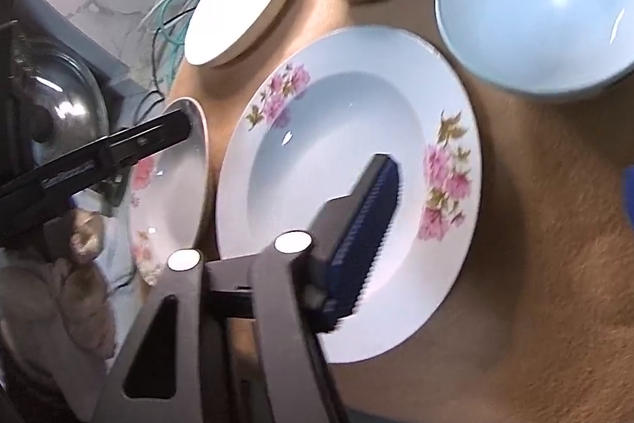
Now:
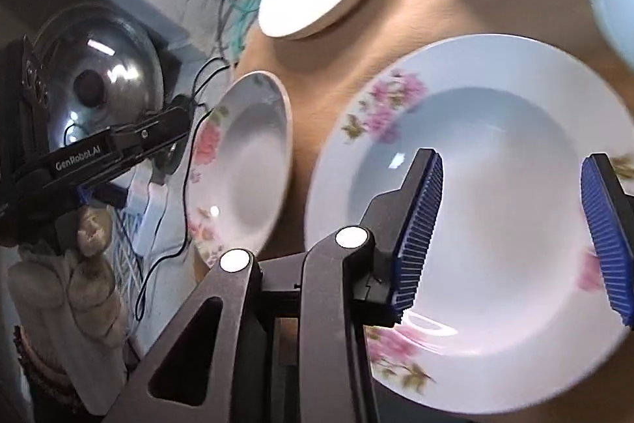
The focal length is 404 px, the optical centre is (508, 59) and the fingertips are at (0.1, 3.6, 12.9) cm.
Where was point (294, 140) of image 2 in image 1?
[212, 158]
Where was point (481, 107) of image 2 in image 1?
[353, 89]
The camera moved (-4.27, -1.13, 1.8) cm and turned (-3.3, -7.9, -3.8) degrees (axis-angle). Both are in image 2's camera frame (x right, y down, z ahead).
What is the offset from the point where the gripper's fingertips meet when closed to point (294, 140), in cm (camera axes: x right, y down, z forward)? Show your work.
Same point in image 1: (212, 158)
Lens distortion: too large to triangulate
Depth by eye ≈ 29.2 cm
Right of the camera ≈ -17.5 cm
Down from the camera ≈ 6.6 cm
From the fingertips = (right, down, depth) - fingertips = (-17.5, 6.6, 29.2) - (0.1, 3.6, 12.9) = (-17.6, 3.0, 16.3) cm
Would closing now pinch that exact spot? no
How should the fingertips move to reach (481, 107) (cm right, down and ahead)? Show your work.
Same point in image 1: (353, 89)
Lens distortion: too large to triangulate
Depth by eye ≈ 22.2 cm
Right of the camera = (x - centre x) × depth / focal length = (481 - 508) × 22.2 / 404 = -1.5 cm
Down from the camera = (y - centre y) × depth / focal length = (107 - 59) × 22.2 / 404 = 2.6 cm
From the fingertips = (right, down, depth) - fingertips = (-1.5, 2.6, 22.2) - (0.1, 3.6, 12.9) = (-1.6, -1.0, 9.3) cm
Would closing now pinch that exact spot? no
